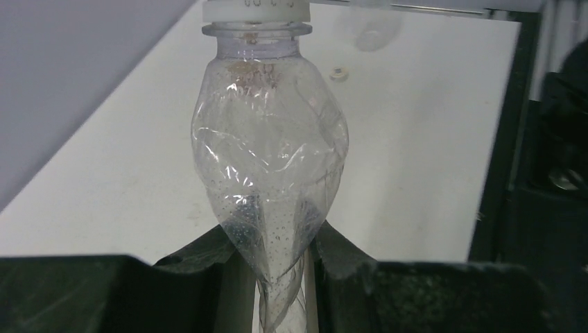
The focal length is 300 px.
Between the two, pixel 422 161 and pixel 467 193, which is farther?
pixel 422 161

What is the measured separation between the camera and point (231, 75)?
0.08 metres

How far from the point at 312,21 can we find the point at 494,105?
0.38 metres

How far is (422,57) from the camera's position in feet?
1.67

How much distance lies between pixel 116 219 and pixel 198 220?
0.14 meters

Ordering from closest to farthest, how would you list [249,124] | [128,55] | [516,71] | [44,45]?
1. [249,124]
2. [516,71]
3. [44,45]
4. [128,55]

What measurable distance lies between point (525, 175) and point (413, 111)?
6.61 inches

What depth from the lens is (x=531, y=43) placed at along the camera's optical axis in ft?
1.59

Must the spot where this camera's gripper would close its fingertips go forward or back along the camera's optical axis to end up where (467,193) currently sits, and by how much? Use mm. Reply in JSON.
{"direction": "forward", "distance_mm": 229}

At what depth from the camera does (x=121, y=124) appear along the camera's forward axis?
574 millimetres

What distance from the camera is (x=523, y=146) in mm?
392

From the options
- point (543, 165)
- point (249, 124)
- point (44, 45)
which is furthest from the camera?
point (44, 45)

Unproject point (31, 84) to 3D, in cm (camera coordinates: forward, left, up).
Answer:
(51.3, 45.2, 14.8)

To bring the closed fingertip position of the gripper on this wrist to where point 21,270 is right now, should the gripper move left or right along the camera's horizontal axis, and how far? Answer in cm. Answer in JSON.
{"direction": "left", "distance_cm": 2.6}

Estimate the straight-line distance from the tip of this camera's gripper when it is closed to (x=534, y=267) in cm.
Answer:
33.1

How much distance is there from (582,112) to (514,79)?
0.441 feet

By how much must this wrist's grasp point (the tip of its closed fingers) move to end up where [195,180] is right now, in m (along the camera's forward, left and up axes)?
(0.323, 0.148, 0.002)

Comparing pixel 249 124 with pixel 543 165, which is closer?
pixel 249 124

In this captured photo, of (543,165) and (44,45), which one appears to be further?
(44,45)

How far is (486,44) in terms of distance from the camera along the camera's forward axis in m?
0.50

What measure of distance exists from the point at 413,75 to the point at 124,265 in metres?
0.53

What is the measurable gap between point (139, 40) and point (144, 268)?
76.0 centimetres

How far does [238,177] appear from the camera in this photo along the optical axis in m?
0.08

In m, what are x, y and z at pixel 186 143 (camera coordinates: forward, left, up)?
(0.514, 0.181, 0.045)

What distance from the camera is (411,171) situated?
0.41 meters

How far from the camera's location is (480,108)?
1.433 feet

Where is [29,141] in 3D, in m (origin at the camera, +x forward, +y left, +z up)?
(0.535, 0.475, 0.051)
